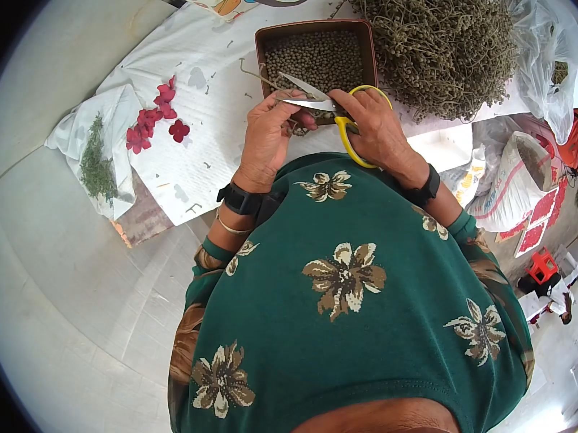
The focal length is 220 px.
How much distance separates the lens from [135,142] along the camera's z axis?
44.8 centimetres

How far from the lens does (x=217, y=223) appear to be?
319 millimetres

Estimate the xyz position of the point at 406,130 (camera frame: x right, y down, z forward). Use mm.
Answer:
(268, -204, 435)

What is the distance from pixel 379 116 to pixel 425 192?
12.2cm

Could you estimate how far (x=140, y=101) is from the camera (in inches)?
16.02

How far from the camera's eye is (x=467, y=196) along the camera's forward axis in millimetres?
974

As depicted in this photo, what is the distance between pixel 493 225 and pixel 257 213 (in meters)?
1.641

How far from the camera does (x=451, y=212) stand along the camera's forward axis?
0.258 m

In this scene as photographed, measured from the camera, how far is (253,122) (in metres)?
0.262

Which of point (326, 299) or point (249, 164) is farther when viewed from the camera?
point (249, 164)

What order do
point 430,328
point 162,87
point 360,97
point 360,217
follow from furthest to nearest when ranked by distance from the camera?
point 162,87 → point 360,97 → point 360,217 → point 430,328

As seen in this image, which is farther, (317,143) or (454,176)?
(454,176)

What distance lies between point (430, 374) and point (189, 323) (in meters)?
0.230

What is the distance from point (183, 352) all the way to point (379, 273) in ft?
0.648

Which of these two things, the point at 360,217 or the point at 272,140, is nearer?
the point at 360,217

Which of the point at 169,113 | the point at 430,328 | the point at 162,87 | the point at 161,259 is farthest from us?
the point at 161,259

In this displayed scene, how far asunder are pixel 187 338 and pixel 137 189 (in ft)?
1.786

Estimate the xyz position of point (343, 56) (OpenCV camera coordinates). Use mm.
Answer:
(96, -310, 334)

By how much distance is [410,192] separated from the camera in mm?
277

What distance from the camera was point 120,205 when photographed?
0.548 m

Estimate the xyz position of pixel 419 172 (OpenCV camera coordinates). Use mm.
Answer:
(172, -61, 256)

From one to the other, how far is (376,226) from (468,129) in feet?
3.650

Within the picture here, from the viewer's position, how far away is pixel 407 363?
11.0cm
